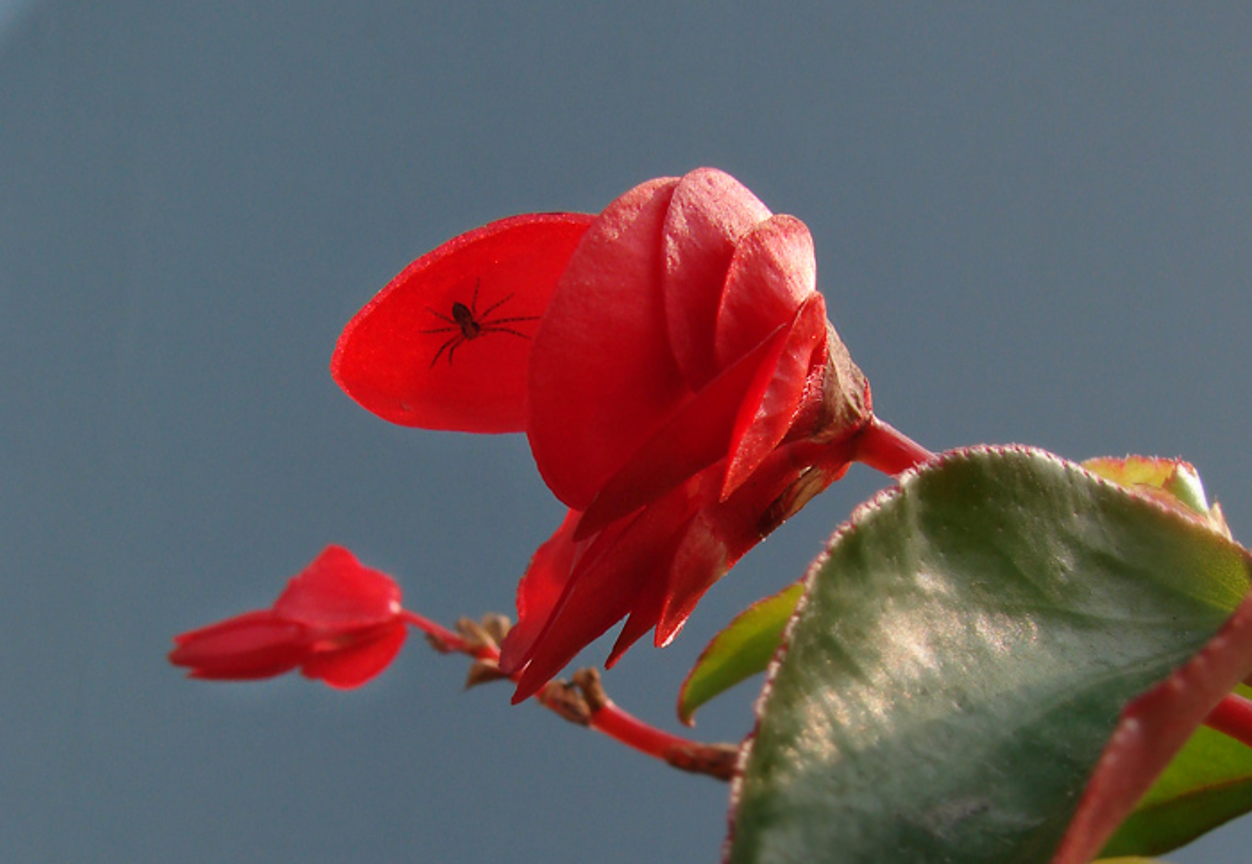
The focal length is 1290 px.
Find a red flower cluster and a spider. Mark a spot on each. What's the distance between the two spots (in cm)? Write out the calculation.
Red flower cluster: pixel (626, 394), depth: about 10.2 cm
Spider: pixel (473, 324), depth: about 12.1 cm
Difference in the image plane: about 1.6 cm
Depth difference = 12.1 - 10.2 = 1.9 cm
Straight-line distance = sqrt(difference in the image plane^2 + depth difference^2) = sqrt(1.6^2 + 1.9^2) = 2.5 cm
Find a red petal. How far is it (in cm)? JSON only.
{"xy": [605, 351], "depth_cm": 9.9}
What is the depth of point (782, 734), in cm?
8.4
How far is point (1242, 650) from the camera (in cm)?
7.5
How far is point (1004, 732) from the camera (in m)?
0.091
